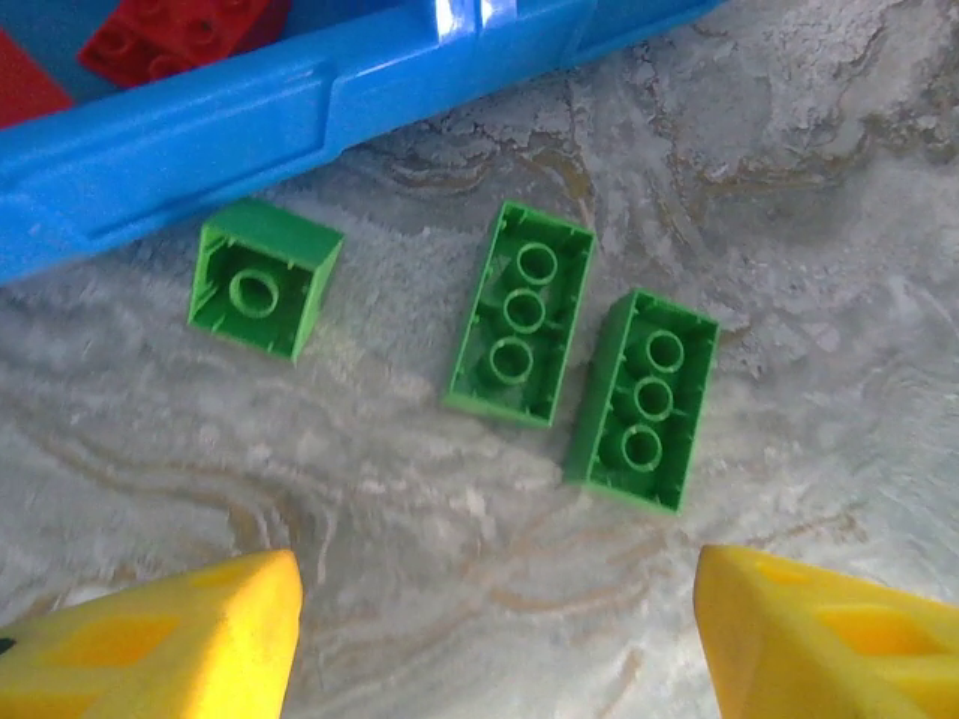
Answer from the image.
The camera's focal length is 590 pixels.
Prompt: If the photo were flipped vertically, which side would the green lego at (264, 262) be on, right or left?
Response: left

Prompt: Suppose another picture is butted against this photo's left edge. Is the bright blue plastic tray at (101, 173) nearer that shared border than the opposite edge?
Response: yes

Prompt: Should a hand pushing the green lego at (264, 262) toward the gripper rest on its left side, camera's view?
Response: yes

